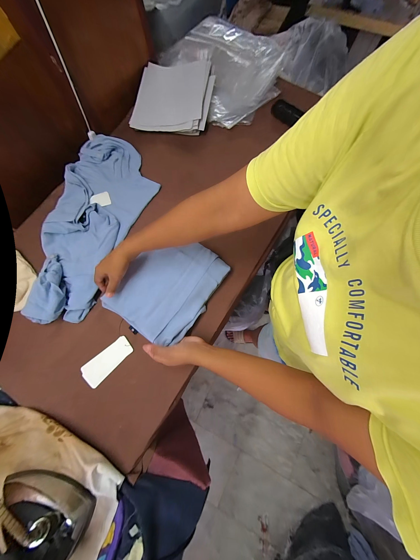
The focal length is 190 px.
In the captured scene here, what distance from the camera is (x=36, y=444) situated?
0.397m

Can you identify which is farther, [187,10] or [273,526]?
[273,526]

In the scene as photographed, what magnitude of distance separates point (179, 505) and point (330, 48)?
4.575ft

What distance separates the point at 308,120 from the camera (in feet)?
0.624

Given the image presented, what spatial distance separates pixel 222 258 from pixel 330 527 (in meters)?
1.717

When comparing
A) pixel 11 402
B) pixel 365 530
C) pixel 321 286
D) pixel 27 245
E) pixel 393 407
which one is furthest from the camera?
pixel 365 530

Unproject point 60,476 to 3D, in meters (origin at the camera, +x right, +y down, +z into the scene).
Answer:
(-0.323, 0.425, 0.401)

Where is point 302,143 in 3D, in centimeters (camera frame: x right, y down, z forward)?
(9.5, -14.1, 19.2)

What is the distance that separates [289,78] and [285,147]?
0.754 metres

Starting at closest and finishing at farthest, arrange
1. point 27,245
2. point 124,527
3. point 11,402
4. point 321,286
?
point 321,286 → point 124,527 → point 11,402 → point 27,245

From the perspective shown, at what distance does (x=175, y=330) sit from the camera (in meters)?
0.423

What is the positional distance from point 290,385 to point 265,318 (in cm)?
92.8

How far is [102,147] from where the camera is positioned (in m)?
0.575

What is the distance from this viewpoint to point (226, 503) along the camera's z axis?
111.0 centimetres

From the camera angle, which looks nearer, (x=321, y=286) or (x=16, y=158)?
(x=321, y=286)

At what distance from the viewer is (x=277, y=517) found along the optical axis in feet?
3.734

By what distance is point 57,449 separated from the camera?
15.17 inches

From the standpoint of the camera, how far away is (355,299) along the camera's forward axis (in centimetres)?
19.0

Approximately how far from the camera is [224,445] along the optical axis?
1.181 metres

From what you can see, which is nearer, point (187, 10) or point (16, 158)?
point (16, 158)

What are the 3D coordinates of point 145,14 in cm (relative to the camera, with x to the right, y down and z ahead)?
(-21.0, -86.5, 60.4)

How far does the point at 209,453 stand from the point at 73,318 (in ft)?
4.155

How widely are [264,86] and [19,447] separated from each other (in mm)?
1181
